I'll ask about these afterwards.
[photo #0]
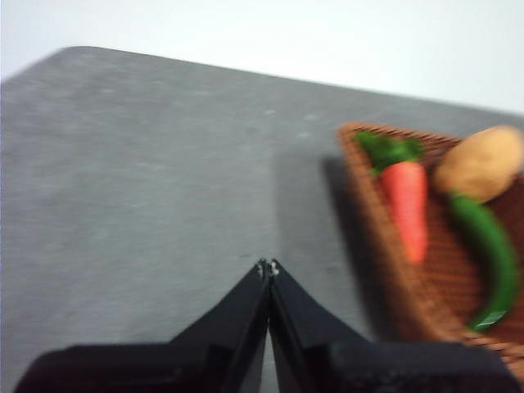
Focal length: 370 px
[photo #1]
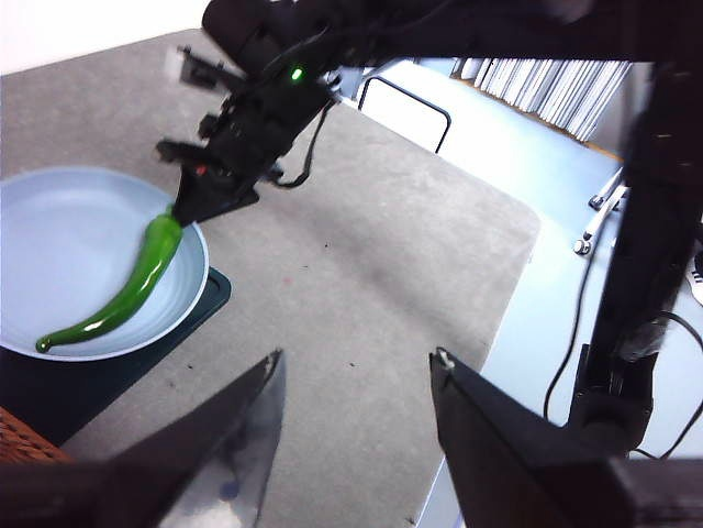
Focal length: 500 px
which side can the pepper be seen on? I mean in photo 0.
right
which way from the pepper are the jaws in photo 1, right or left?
right
